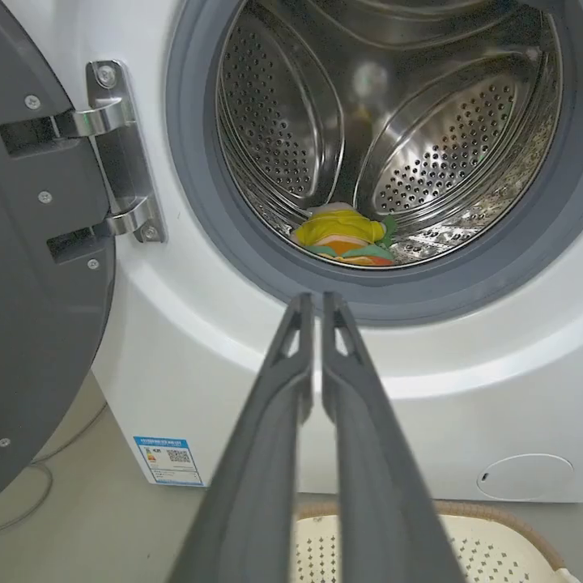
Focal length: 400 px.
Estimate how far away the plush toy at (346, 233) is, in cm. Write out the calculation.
Real size ~ 12.1 cm
Endpoints: (305, 221), (388, 246)
Apparent size = sqrt((388 - 305)**2 + (246 - 221)**2) = 87 px
Depth = focal length * real size / apparent size = 400 * 12.1 / 87 = 55.6 cm
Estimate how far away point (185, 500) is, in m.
0.557
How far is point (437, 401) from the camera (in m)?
0.410
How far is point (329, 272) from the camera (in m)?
0.439
